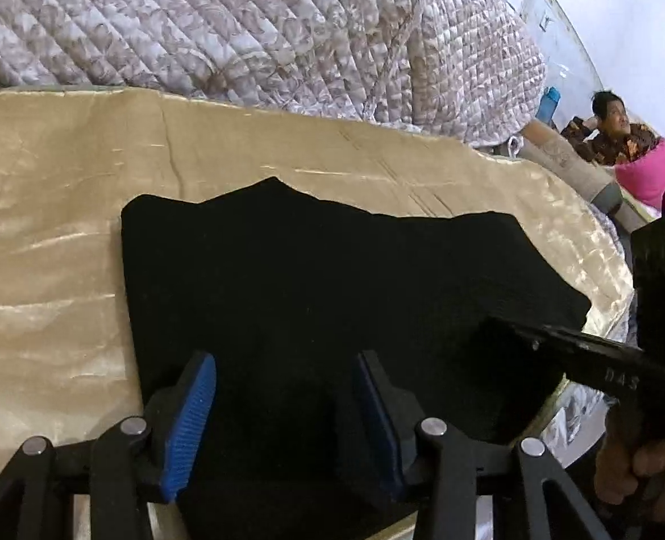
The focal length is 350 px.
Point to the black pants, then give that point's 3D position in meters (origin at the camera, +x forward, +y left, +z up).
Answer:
[316, 286], at (0.198, 0.009, -0.009)

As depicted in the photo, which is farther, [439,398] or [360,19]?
[360,19]

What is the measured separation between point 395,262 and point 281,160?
0.160 meters

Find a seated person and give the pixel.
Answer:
(612, 127)

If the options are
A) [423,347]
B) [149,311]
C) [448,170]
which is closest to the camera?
[149,311]

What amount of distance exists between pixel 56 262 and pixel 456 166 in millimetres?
556

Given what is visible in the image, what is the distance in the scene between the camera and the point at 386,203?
1.127 feet

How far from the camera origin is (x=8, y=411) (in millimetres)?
83

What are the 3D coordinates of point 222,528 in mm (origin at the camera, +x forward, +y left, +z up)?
(93, 34, -91)

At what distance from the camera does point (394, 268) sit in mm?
241

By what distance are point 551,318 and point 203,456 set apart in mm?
300

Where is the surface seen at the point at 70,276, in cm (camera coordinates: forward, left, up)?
(14.3, 13.4, -0.4)

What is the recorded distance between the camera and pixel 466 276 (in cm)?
27.2

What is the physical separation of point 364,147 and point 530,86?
0.786 meters

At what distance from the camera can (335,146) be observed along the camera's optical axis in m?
0.409

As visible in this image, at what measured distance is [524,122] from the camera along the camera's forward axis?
0.877 metres

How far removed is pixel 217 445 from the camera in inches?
4.54

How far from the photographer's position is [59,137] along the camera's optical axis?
22.5cm

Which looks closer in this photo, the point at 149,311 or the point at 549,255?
the point at 149,311
